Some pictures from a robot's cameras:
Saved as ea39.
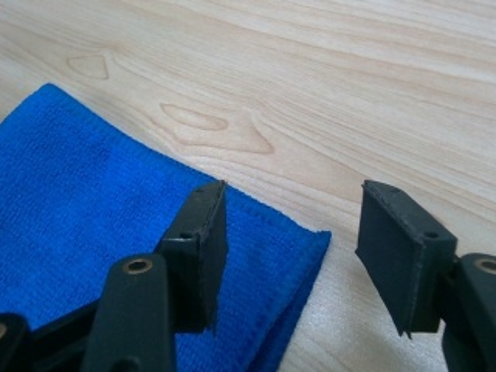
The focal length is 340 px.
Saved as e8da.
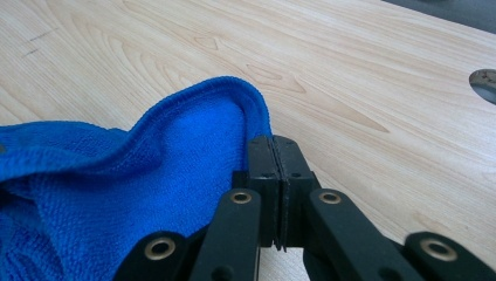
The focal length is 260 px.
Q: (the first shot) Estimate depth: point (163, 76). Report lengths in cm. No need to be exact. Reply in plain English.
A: 17 centimetres or so.
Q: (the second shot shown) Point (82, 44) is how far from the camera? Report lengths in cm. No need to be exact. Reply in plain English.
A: I'd estimate 26 centimetres.
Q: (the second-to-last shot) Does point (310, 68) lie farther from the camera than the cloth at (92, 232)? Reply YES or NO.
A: YES
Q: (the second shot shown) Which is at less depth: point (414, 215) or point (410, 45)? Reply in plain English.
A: Should be point (414, 215).
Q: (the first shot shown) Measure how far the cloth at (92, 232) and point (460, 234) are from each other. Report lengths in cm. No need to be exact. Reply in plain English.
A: 14 centimetres or so.
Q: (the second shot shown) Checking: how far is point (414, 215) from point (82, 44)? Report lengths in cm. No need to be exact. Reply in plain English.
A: Just about 33 centimetres.
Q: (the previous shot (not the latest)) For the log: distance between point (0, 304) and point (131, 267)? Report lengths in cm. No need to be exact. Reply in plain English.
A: Roughly 7 centimetres.
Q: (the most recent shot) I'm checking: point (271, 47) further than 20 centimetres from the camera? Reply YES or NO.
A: YES
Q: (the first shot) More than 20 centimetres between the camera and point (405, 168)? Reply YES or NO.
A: NO
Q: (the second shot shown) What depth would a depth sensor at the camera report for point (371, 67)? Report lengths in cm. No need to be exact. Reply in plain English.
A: Depth: 23 centimetres.
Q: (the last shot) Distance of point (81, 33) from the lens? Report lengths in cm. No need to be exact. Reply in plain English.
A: Point (81, 33) sits about 27 centimetres away.
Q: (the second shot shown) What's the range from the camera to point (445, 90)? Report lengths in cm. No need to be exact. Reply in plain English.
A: It's about 22 centimetres away.
